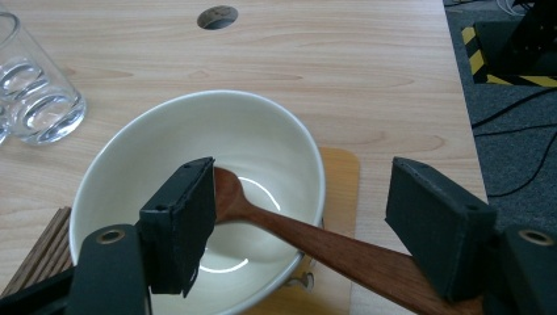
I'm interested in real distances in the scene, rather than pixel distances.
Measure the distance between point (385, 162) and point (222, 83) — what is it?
0.164 meters

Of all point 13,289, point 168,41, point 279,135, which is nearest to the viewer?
point 279,135

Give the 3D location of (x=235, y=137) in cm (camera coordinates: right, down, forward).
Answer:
(-2.7, -1.3, 18.3)

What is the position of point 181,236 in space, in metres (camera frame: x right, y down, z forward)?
(-0.024, 0.020, 0.072)

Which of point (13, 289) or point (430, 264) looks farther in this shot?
point (13, 289)

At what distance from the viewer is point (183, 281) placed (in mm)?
72

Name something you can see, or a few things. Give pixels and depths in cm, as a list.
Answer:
- wooden spoon (315, 247): 8.9 cm
- white bowl (164, 143): 17.4 cm
- coaster (338, 177): 20.2 cm

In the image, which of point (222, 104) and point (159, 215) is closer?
point (159, 215)

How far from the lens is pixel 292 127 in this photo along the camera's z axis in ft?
0.496

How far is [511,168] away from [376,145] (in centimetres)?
87.8

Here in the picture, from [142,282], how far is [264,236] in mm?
138

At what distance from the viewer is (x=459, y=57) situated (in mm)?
1098

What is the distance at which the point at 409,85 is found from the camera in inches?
9.62

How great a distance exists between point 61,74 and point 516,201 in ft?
3.374

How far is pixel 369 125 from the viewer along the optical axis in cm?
22.7

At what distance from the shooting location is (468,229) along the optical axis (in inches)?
2.51

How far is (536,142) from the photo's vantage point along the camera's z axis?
2.869 ft

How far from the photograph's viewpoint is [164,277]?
0.070m
